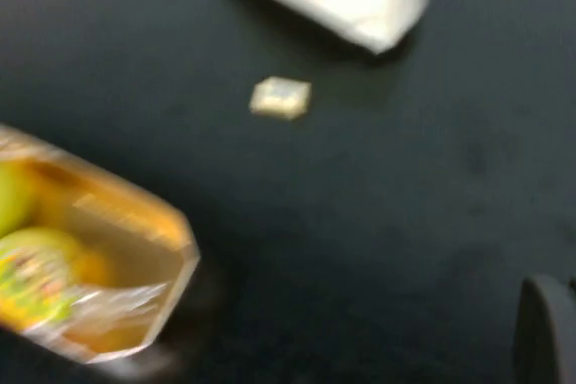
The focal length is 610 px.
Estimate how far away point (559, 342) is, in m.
0.09
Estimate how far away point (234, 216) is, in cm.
43.2
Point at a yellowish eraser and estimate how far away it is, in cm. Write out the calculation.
Position in the image: (278, 97)
Endpoints: (253, 92), (308, 102)
Apparent size = sqrt((308 - 253)^2 + (102 - 92)^2) = 56 px
Real size: about 4.5 cm
Depth = focal length * real size / apparent size = 610 * 4.5 / 56 = 49.0 cm
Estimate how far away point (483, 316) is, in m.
0.39
